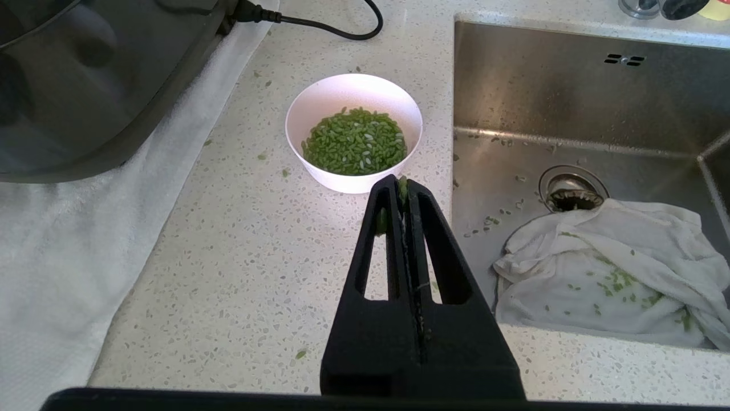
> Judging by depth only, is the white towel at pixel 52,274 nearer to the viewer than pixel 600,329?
yes
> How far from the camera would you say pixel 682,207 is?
0.589 m
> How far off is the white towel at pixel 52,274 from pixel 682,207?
0.827 m
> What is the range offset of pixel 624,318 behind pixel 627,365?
0.203 m
